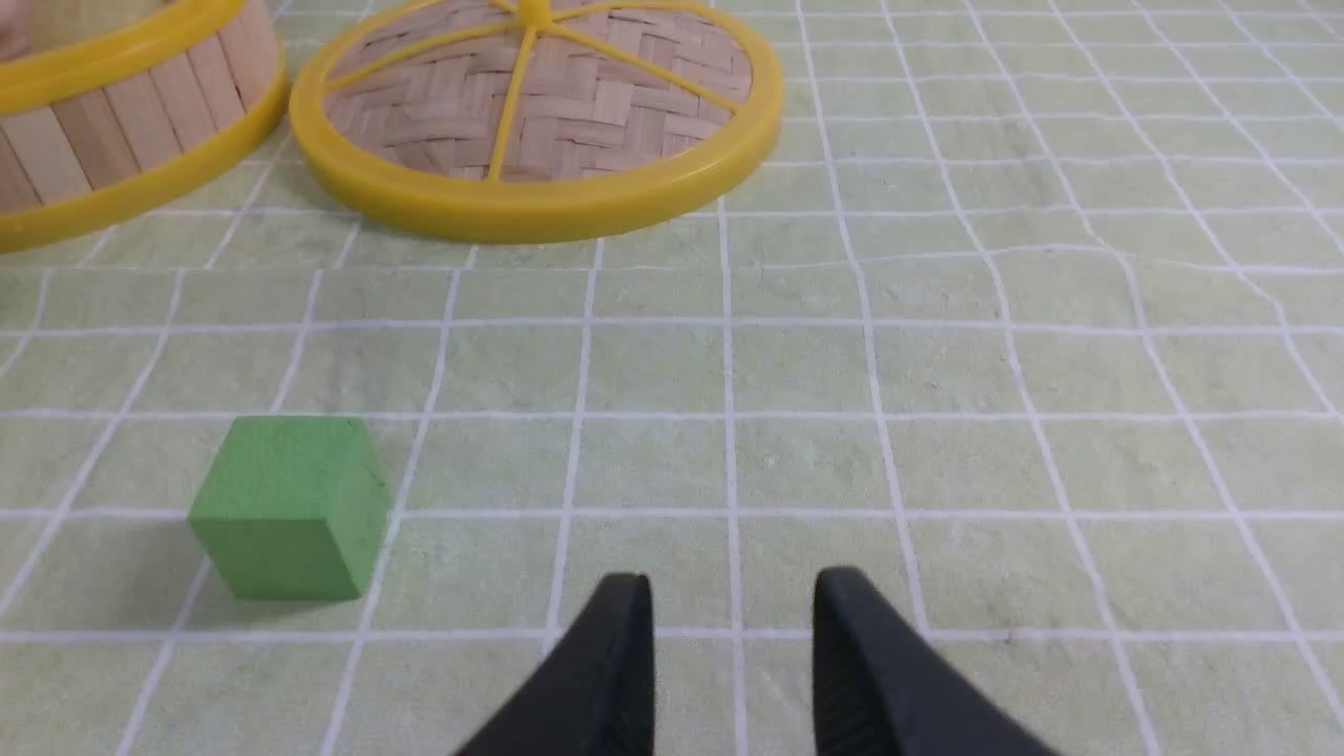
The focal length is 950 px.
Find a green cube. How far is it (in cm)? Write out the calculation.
Location: (287, 518)
Edge pixels: (193, 506), (388, 509)
Size in the image = √((388 − 193)² + (509 − 506)²) = 195 px
Real size ≈ 5.1 cm
Depth = focal length × real size ÷ size in the image = 950 × 5.1 ÷ 195 = 24.8 cm
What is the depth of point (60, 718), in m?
0.233
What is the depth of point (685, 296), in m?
0.352
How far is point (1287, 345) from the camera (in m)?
0.335
